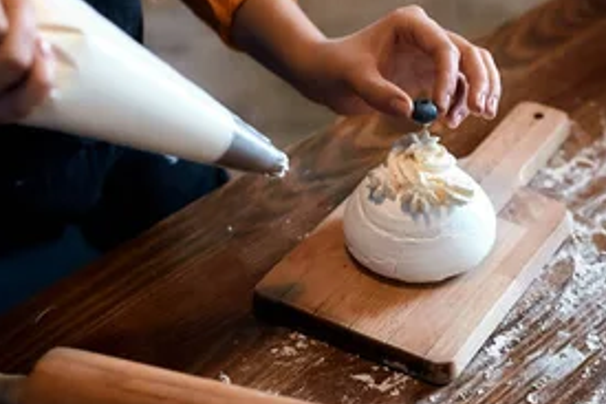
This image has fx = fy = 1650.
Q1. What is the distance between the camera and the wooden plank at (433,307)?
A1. About 98.9 centimetres.

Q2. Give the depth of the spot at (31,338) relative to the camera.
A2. About 97.0 centimetres.

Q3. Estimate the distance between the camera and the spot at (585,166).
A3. About 111.9 centimetres.

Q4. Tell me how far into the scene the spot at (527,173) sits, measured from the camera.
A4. About 110.2 centimetres.

